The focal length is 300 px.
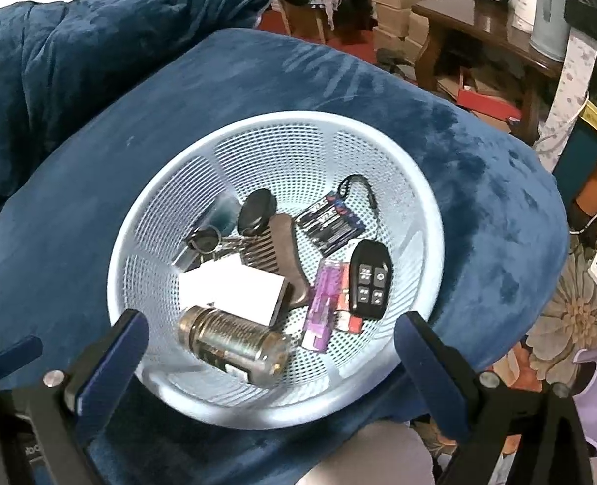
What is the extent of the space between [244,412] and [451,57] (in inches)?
50.04

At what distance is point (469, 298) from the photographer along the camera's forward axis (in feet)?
0.728

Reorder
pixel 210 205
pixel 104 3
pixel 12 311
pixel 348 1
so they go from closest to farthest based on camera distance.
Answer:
pixel 210 205 → pixel 12 311 → pixel 104 3 → pixel 348 1

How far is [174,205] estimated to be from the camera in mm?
276

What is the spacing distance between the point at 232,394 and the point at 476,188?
0.278 meters

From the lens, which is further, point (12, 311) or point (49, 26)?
point (49, 26)

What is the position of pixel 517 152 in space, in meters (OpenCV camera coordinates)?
(0.273, -0.106, 0.289)

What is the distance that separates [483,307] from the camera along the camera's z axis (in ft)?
0.724

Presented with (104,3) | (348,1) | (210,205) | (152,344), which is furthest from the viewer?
(348,1)

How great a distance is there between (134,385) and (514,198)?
42.3cm

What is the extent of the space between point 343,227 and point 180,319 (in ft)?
0.515

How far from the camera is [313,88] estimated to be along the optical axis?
40.5cm

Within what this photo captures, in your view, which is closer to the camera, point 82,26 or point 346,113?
point 346,113

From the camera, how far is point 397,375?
0.205 m

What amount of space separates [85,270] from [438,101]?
1.737 ft

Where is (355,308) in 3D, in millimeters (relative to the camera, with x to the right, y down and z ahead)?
(42, 48, 217)

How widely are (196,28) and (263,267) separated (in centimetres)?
71.4

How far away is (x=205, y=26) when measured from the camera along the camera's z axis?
628 millimetres

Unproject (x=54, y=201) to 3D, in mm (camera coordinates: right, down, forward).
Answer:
(-480, -80, 452)

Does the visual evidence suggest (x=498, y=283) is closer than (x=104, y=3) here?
Yes

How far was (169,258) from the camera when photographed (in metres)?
0.275

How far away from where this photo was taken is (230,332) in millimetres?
204

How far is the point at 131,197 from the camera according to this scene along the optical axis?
0.378 meters
